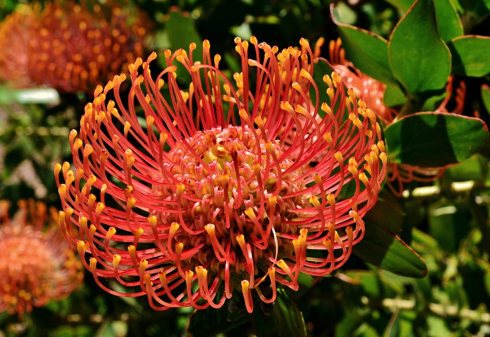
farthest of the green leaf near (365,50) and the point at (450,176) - the point at (450,176)
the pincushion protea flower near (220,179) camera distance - 25 cm
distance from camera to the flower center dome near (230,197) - 25 cm
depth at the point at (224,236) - 25 cm
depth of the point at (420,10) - 25 cm
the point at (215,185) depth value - 25 cm
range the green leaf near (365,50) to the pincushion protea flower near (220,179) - 7 cm
